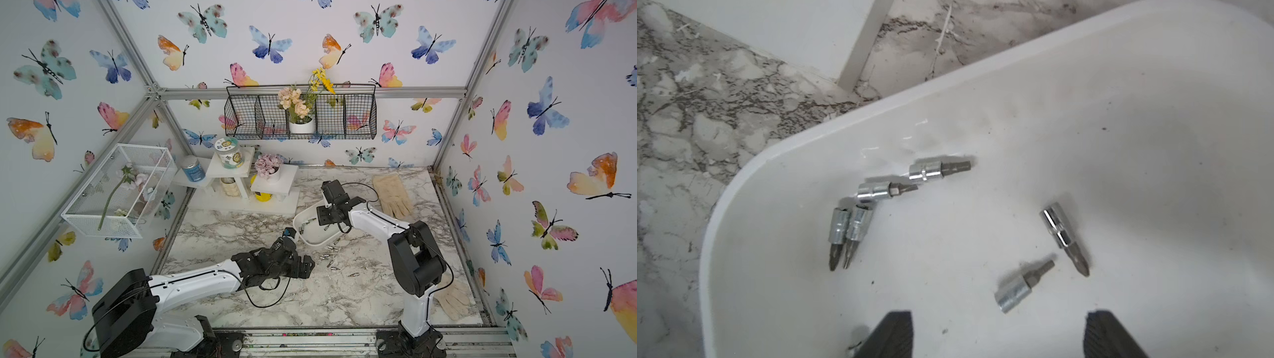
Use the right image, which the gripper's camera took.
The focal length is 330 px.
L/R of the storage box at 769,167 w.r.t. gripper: left
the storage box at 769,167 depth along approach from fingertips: 61 mm
